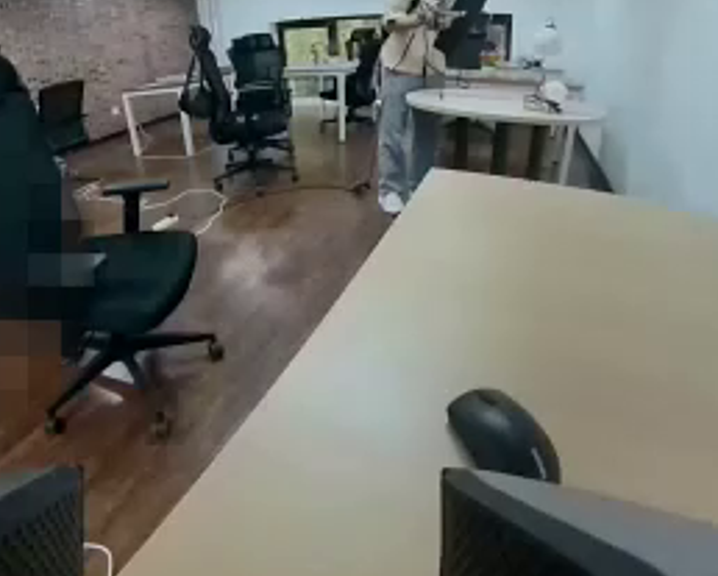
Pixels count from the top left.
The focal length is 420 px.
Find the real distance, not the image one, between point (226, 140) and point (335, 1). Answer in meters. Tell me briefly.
~3.8 m
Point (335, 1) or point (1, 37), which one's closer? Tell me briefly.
Closer: point (1, 37)
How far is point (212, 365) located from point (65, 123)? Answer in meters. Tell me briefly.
About 2.9 m apart.
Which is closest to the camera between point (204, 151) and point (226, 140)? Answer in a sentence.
Point (226, 140) is the nearer one.
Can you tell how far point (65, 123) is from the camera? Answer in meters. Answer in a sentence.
It's 2.8 m away.
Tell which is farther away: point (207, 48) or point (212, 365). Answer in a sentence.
Point (207, 48) is farther.
